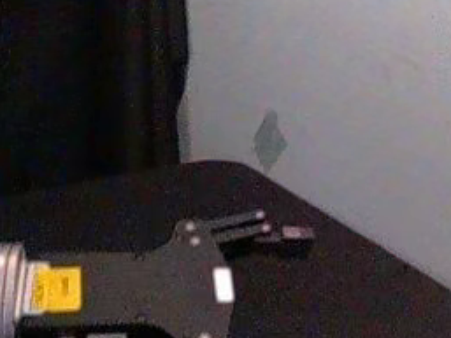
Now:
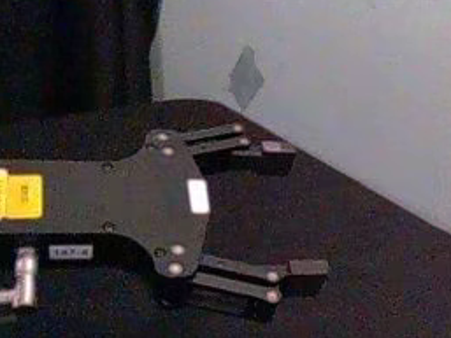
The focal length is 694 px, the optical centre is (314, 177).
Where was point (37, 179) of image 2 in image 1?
[76, 272]
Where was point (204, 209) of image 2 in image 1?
[228, 297]
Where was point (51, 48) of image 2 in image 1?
[84, 112]
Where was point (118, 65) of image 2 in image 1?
[147, 128]
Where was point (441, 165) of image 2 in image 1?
out of view
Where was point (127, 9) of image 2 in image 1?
[156, 75]
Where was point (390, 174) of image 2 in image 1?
[409, 238]
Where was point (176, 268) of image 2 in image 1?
out of view
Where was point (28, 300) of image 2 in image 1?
out of view
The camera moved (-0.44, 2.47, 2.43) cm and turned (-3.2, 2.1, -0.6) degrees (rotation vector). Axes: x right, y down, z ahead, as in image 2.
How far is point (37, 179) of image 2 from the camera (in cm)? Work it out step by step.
Match in image 1: (76, 272)
Lens distortion: small
Corrected for the turn = (76, 272) rotated by (3.2, -2.1, 0.6) degrees = (48, 231)
Shift in y = 231 - 179 = 52 px
Pixels from centre = 231 - 177 = 54 px
Depth = (focal length * move down - pixels from centre * move ahead) / shift = (694 * 2.47 - 54 * 2.43) / 52 = (1714.18 - 131.22) / 52 = 1582.96 / 52 = 30.4 cm
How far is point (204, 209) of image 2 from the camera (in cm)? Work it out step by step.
Match in image 1: (228, 297)
Lens distortion: small
Corrected for the turn = (228, 297) rotated by (3.2, -2.1, 0.6) degrees = (202, 257)
Shift in y = 257 - 209 = 48 px
Pixels from centre = 257 - 177 = 80 px
Depth = (focal length * move down - pixels from centre * move ahead) / shift = (694 * 2.47 - 80 * 2.43) / 48 = (1714.18 - 194.4) / 48 = 1519.78 / 48 = 31.7 cm
